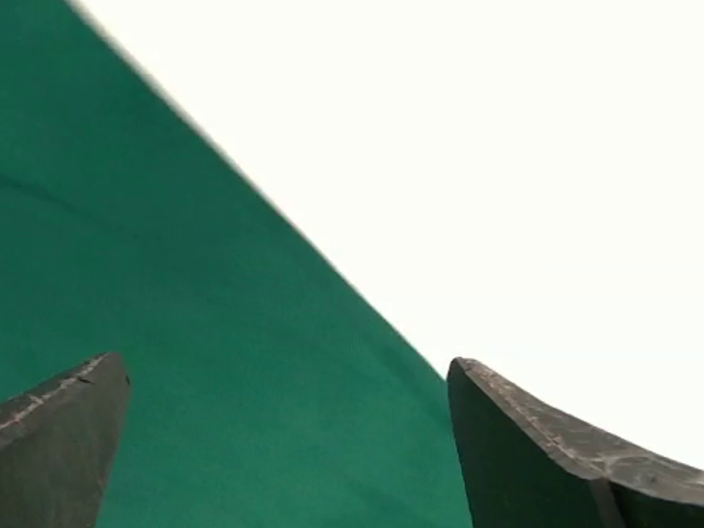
- nearer to lens (pixel x=118, y=396 / pixel x=167, y=516): Pixel x=118, y=396
- depth to pixel x=649, y=226: 29.0 cm
- pixel x=434, y=148–pixel x=465, y=48 distance: 4.3 cm
